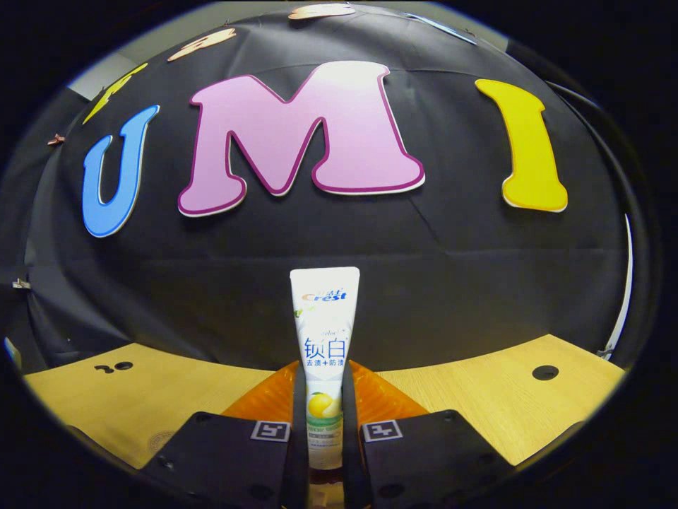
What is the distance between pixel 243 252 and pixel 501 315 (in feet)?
1.514

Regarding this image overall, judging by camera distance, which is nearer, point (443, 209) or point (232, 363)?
point (443, 209)

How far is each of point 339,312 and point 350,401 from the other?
53 mm

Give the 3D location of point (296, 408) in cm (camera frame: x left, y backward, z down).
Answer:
(1.7, -7.8, 7.8)

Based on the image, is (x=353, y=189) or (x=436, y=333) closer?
(x=353, y=189)

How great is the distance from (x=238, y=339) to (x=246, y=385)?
103mm

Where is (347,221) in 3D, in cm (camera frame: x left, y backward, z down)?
(-1.1, -30.0, -5.0)

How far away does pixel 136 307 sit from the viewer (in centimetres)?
36.6

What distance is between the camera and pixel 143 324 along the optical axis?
0.376 meters

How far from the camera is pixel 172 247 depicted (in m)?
0.312

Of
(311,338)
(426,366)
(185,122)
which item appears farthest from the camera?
(426,366)

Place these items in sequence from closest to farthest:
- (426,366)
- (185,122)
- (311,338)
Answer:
(311,338), (185,122), (426,366)

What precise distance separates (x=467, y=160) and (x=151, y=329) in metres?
0.753

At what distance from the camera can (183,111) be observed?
25.9 centimetres

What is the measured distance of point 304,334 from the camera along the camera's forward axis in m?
0.116

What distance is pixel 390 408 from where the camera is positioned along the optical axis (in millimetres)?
77

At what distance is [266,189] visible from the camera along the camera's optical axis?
0.935 feet

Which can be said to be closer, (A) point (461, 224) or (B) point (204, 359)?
(A) point (461, 224)

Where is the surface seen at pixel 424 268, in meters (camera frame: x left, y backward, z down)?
(-0.124, -0.314, 0.022)

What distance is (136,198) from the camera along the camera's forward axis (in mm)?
281

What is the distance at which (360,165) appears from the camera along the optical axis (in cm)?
28.3

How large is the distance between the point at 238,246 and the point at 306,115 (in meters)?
0.240

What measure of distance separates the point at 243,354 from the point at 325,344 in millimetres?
365
